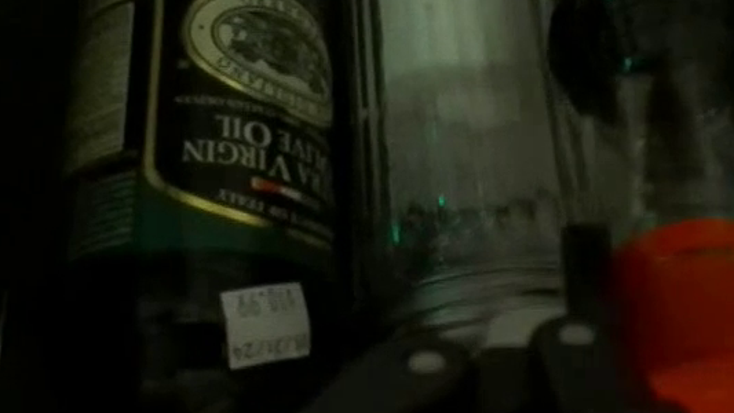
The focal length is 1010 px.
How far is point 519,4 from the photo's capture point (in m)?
0.269

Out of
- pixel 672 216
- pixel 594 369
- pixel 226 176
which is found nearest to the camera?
pixel 594 369

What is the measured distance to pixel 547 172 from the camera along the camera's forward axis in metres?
0.252

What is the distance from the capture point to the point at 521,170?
0.823 ft

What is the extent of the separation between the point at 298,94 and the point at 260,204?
3.7cm

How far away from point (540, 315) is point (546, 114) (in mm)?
57

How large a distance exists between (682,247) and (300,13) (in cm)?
14.7

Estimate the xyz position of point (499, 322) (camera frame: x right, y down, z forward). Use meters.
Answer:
(0.030, 0.026, 0.228)

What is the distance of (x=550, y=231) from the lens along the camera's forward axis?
245mm

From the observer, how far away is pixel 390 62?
27.1 centimetres

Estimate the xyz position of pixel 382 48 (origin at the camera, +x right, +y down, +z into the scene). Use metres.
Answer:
(0.005, -0.043, 0.274)

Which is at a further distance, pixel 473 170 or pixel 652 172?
pixel 473 170

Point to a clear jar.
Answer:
(449, 84)

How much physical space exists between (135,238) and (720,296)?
12.9cm

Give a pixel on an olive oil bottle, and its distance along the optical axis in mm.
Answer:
(229, 98), 246 mm

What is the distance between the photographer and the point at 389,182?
0.857 feet

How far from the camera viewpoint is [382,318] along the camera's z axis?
0.251 meters

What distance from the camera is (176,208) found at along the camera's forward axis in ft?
0.752

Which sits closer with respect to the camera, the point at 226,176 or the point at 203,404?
the point at 203,404
